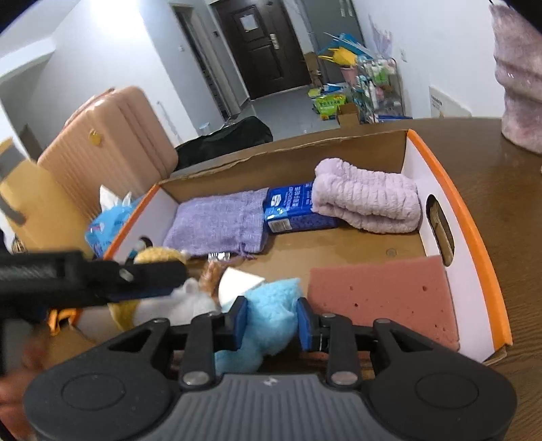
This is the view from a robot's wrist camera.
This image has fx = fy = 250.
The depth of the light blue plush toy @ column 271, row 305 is 13.2 cm.
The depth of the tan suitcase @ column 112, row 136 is 32.7 cm.
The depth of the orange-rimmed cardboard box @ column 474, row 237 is 10.9 cm.
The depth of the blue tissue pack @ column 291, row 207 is 24.7 cm.
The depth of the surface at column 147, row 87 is 200.8 cm.
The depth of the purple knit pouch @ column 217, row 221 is 26.8 cm.
